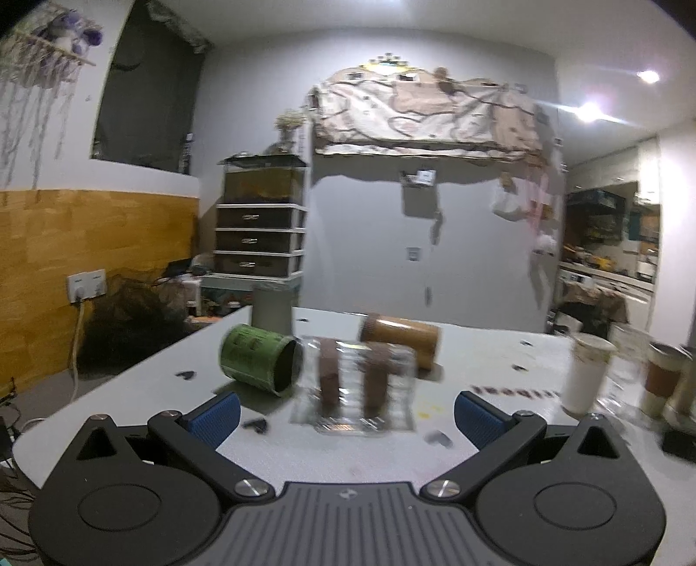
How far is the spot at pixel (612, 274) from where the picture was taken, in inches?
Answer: Approximately 80 inches.
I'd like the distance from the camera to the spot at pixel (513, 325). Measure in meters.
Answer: Maybe 1.31 meters.
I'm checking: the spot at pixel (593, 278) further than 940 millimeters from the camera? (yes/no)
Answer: yes
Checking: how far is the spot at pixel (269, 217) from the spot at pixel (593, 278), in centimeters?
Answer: Around 271 centimeters.
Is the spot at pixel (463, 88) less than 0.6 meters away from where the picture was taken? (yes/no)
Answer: no
